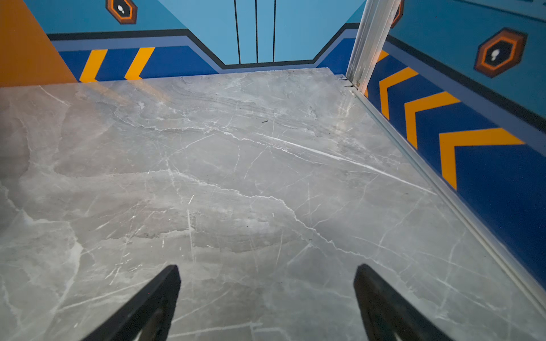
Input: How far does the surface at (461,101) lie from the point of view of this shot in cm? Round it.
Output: 26 cm
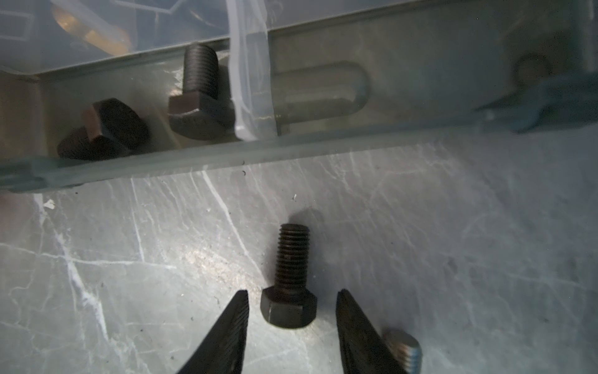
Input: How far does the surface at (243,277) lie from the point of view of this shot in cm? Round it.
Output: 12 cm
